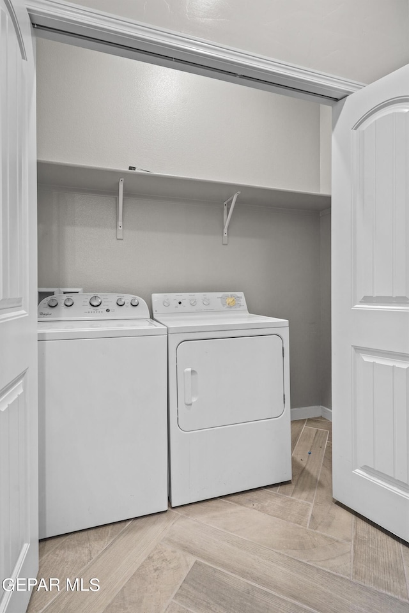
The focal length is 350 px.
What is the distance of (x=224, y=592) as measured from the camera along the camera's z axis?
1137mm

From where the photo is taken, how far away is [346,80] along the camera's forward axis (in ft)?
4.90

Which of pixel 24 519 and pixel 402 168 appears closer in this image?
pixel 24 519

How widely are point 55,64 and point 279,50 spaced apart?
139 centimetres

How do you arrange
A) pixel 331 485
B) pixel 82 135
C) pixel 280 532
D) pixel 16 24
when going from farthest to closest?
pixel 82 135
pixel 331 485
pixel 280 532
pixel 16 24

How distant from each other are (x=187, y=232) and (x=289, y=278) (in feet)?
2.87

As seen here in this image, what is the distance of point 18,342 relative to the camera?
0.97 metres

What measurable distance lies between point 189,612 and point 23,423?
76 cm

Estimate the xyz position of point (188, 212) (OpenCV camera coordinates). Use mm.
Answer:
(-106, -632, 2387)

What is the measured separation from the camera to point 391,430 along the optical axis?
1356 millimetres

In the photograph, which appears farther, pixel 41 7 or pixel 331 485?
pixel 331 485

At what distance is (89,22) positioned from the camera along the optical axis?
1.14m

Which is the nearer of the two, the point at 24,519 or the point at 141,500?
the point at 24,519

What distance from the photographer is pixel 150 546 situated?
136 centimetres

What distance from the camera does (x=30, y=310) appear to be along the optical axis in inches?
44.3

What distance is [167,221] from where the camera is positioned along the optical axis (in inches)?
92.0

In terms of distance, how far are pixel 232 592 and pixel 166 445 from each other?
590 mm

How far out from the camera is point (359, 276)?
1.47 m

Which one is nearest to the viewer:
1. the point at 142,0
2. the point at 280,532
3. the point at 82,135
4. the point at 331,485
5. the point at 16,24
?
the point at 16,24

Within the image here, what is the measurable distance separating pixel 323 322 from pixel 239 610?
2.04m

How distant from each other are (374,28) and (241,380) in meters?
1.67

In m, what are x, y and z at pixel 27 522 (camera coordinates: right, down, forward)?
(-0.53, 0.65, 1.06)

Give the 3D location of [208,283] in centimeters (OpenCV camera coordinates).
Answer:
(3, -16, 245)
